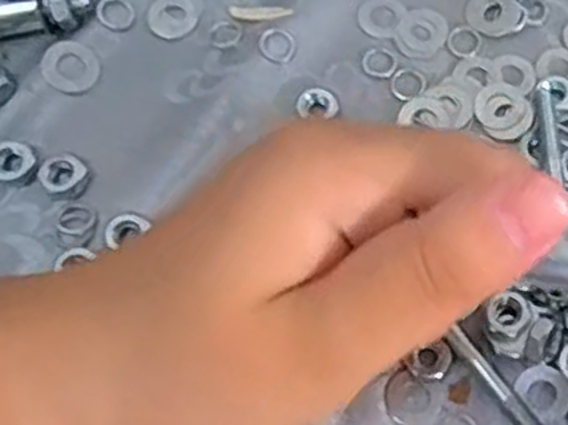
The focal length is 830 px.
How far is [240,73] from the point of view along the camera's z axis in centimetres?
27.8

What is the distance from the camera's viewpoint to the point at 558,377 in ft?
0.74

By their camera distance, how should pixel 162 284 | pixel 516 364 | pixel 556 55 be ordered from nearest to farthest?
pixel 162 284, pixel 516 364, pixel 556 55

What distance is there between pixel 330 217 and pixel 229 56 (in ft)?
0.44

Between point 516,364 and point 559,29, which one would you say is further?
point 559,29

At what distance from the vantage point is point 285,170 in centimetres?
16.4

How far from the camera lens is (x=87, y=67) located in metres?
0.29

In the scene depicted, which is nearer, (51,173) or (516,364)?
(516,364)

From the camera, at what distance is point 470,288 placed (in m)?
0.15

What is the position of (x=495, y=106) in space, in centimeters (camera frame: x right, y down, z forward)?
(6.8, -3.4, 26.2)

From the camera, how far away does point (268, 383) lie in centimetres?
16.2

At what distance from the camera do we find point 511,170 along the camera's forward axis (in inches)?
5.65

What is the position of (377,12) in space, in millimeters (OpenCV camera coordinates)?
(32, -68, 281)

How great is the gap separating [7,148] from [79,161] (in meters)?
0.02

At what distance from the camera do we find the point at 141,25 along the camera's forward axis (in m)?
0.29

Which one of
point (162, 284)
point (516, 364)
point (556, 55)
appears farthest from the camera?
point (556, 55)

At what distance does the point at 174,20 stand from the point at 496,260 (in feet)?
0.58

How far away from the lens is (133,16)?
0.29 metres

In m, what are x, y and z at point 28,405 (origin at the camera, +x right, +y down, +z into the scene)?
(-0.050, 0.039, 0.180)

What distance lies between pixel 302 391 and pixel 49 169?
0.465 ft
